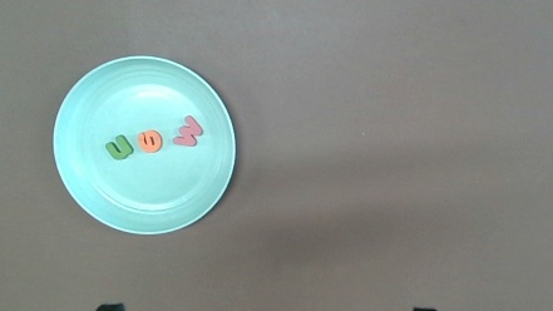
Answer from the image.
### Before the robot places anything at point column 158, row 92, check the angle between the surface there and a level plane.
approximately 1°

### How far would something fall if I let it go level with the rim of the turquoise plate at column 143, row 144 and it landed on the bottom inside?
approximately 20 mm

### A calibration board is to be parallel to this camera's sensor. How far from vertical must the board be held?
approximately 80°

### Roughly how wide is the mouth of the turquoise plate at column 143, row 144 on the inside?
approximately 186 mm

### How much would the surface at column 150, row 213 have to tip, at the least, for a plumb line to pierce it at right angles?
approximately 32°

